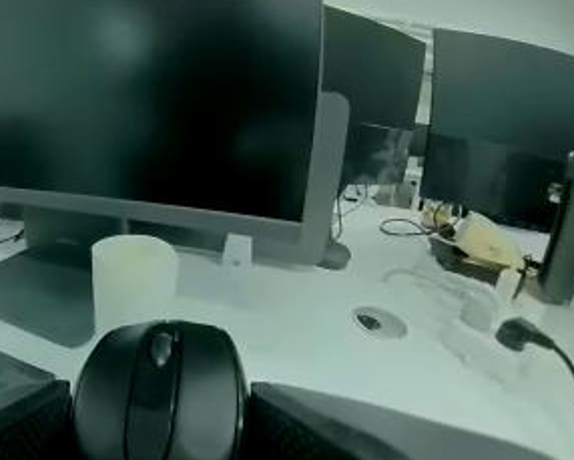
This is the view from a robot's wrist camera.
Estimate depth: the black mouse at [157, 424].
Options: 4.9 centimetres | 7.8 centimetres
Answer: 7.8 centimetres
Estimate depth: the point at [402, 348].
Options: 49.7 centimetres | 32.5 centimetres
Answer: 32.5 centimetres
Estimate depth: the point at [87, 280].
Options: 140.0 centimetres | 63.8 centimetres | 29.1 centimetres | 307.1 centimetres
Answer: 29.1 centimetres
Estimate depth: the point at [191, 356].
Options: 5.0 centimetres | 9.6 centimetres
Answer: 9.6 centimetres
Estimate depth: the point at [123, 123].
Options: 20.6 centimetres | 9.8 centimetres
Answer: 20.6 centimetres
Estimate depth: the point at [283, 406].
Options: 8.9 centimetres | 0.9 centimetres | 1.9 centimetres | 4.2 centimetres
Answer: 8.9 centimetres
